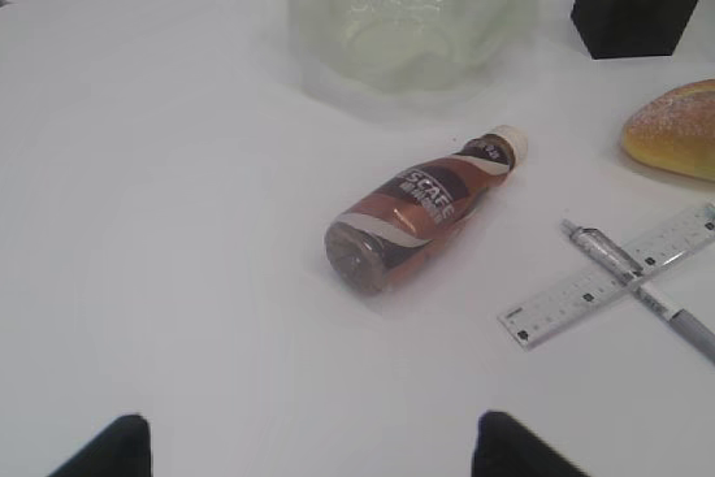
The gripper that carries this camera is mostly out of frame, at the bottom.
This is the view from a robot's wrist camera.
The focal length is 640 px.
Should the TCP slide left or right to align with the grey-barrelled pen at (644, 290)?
right
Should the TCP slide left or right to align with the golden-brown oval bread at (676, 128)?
right
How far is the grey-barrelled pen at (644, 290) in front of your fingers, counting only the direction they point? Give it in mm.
285
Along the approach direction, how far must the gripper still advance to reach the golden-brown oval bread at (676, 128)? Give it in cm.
35.6
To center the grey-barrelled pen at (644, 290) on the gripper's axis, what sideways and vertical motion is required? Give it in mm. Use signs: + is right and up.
(215, -75)
